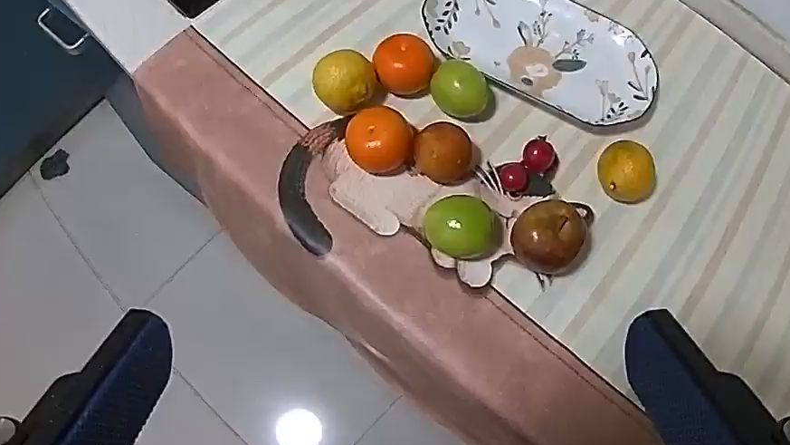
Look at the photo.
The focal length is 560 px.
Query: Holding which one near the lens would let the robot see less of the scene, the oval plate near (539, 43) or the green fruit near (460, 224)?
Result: The oval plate.
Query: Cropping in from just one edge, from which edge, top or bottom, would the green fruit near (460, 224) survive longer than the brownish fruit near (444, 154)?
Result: Top.
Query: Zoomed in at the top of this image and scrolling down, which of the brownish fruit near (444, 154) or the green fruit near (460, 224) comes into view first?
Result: The brownish fruit.
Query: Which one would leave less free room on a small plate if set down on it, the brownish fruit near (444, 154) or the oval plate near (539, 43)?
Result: The oval plate.
